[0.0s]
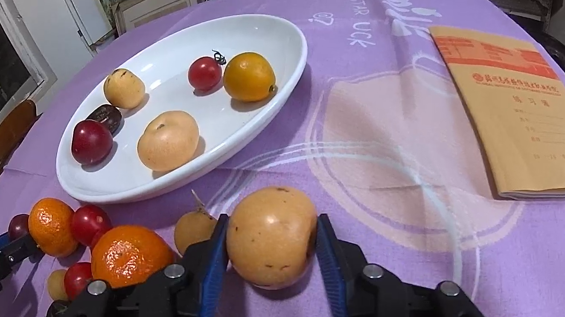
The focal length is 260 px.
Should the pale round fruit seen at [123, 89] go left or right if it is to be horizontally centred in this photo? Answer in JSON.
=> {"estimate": "right"}
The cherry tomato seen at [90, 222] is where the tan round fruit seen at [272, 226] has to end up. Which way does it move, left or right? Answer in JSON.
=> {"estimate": "left"}
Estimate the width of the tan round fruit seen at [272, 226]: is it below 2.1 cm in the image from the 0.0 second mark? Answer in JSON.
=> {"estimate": false}
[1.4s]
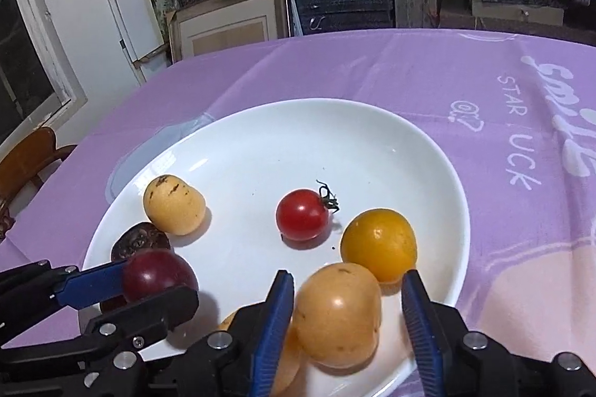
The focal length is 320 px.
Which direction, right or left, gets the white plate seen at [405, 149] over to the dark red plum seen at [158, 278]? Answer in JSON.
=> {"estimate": "left"}
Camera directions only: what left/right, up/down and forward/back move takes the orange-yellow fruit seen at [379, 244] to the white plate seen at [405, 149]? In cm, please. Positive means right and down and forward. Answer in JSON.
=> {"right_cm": 2.4, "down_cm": -5.4, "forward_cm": 6.4}
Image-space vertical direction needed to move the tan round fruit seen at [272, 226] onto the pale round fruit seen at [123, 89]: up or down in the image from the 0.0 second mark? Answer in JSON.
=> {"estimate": "up"}
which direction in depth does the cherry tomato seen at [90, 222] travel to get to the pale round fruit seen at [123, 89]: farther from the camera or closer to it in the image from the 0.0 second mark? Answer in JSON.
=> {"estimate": "farther"}
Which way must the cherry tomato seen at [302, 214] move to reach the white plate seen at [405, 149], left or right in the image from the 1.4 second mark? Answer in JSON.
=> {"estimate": "right"}
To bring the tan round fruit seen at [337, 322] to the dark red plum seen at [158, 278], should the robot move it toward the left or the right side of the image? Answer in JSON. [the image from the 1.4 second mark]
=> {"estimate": "left"}
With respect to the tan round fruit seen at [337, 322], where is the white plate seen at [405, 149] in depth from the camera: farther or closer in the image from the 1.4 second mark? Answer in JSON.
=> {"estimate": "farther"}
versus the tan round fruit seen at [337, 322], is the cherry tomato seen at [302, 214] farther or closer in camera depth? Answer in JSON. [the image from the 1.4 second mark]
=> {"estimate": "farther"}
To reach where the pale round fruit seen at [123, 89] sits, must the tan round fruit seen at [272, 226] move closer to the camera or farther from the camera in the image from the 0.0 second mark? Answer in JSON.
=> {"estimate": "farther"}
